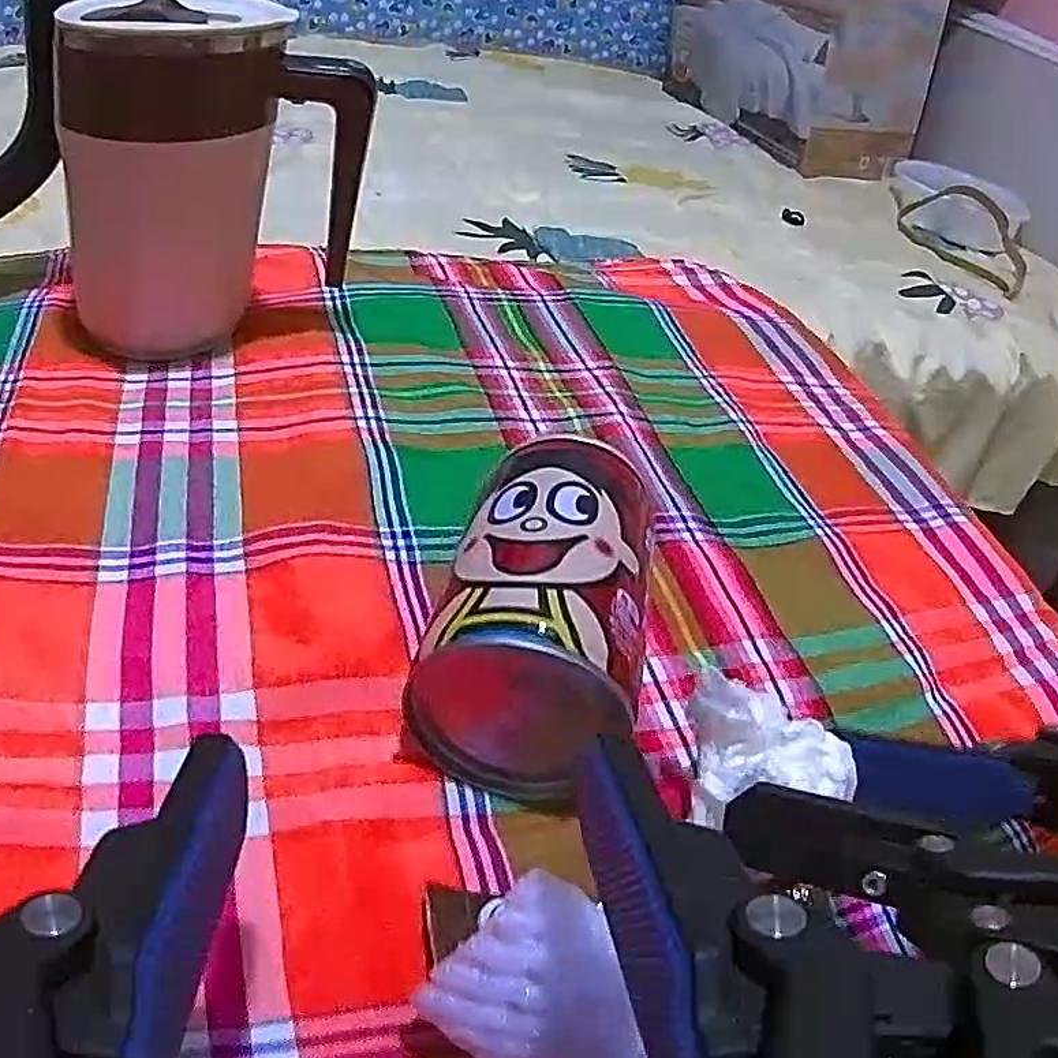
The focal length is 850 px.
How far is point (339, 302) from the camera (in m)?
0.361
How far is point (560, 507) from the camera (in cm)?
19.7
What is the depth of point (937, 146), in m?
1.150
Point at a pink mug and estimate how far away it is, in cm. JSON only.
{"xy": [174, 85], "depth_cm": 24.3}
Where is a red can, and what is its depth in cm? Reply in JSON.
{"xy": [538, 634], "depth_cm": 16.4}
